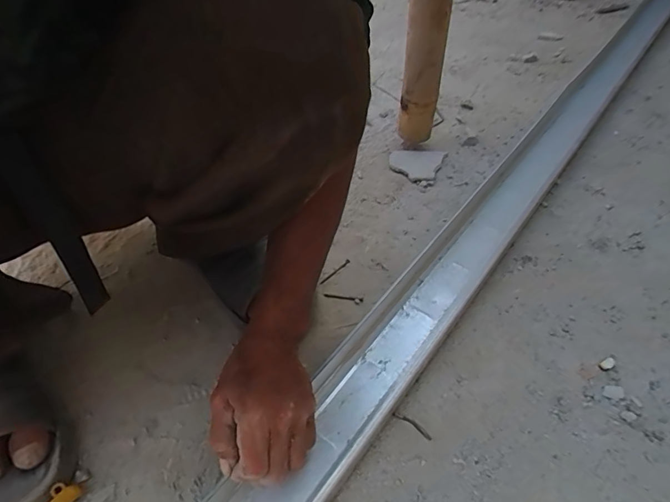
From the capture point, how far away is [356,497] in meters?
0.368

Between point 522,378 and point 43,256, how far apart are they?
609mm

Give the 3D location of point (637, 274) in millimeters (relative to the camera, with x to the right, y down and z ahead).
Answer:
(379, 29, 528)

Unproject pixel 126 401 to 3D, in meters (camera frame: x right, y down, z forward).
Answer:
(-0.213, 0.154, 0.431)

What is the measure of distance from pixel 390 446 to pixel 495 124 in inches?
23.26

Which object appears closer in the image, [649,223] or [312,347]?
[312,347]

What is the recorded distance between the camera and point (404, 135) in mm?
687

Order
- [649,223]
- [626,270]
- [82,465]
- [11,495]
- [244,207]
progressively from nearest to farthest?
[244,207]
[11,495]
[82,465]
[626,270]
[649,223]

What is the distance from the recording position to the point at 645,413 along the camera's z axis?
40.6cm

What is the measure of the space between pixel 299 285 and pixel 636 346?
1.224ft

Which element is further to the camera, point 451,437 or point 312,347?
point 312,347

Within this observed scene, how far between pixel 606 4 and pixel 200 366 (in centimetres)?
136.3

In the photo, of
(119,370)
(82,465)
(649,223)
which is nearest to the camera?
(82,465)

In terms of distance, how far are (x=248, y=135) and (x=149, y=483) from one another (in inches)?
13.59

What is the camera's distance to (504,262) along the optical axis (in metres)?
0.552

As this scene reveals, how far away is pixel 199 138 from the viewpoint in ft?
0.646

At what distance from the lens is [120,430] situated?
409mm

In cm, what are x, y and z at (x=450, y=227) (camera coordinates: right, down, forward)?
(16.3, -3.2, 59.4)

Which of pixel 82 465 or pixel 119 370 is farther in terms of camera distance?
pixel 119 370

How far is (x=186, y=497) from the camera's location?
0.369 meters

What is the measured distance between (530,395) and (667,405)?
0.127 meters

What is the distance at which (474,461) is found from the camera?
15.13 inches

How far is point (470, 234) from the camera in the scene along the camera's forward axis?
22.56 inches
